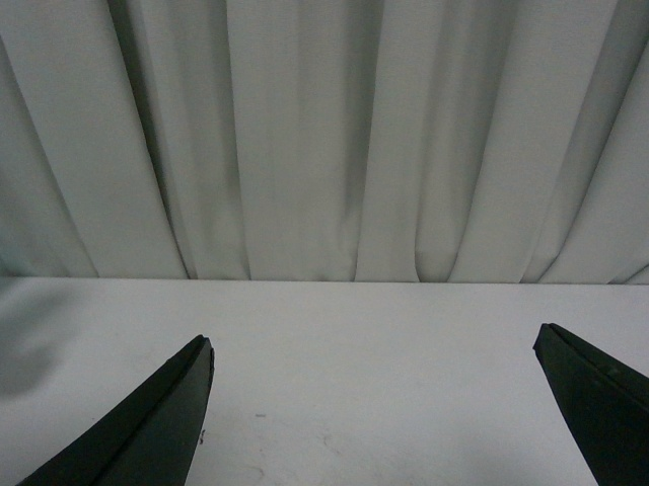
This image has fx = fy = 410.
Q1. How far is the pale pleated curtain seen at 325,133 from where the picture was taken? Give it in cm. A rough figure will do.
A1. 43 centimetres.

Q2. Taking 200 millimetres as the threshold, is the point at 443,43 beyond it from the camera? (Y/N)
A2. Y.

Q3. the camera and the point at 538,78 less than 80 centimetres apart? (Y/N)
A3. Y.

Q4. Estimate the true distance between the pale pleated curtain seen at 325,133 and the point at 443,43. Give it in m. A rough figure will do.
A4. 0.14 metres.

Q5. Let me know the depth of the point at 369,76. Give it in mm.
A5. 412 millimetres.

